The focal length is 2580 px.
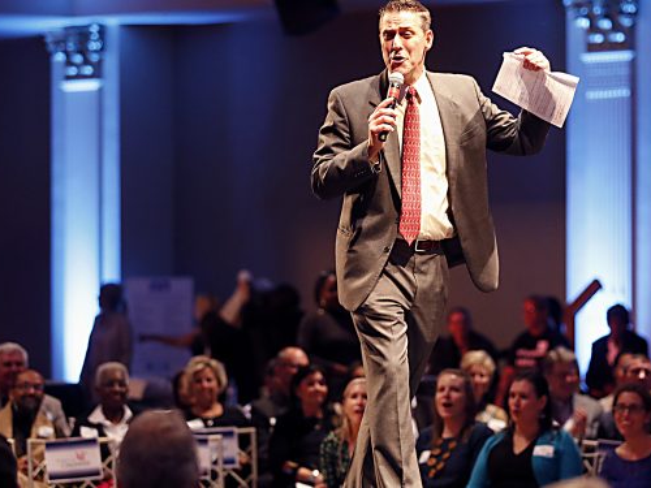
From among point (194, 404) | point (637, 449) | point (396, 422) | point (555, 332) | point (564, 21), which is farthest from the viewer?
point (564, 21)

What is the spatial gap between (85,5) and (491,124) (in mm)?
14388

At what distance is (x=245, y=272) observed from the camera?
1999 cm

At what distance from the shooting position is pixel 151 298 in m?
20.6

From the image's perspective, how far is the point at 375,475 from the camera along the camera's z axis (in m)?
6.90

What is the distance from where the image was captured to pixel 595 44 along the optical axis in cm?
1855

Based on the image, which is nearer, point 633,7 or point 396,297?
point 396,297

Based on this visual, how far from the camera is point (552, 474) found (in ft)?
34.5

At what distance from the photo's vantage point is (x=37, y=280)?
72.9 ft

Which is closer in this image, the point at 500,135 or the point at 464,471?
the point at 500,135

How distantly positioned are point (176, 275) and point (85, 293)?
1.40 metres

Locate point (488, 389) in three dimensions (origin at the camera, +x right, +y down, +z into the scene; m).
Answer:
(0.86, 0.77, 13.65)

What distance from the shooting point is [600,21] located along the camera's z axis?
1845 centimetres

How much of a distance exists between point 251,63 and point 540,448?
39.5 ft

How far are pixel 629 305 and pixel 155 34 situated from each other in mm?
5952

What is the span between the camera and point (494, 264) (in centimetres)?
720

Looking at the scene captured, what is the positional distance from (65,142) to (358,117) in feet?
49.1

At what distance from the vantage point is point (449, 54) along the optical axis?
20.6m

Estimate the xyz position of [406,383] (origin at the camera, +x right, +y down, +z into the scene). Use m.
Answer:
(0.22, 0.37, 6.91)

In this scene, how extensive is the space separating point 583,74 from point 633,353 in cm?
473

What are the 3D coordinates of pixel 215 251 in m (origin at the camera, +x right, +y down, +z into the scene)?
(-0.96, 0.07, 22.60)

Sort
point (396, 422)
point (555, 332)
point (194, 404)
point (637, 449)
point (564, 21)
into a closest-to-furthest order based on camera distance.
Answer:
point (396, 422) → point (637, 449) → point (194, 404) → point (555, 332) → point (564, 21)
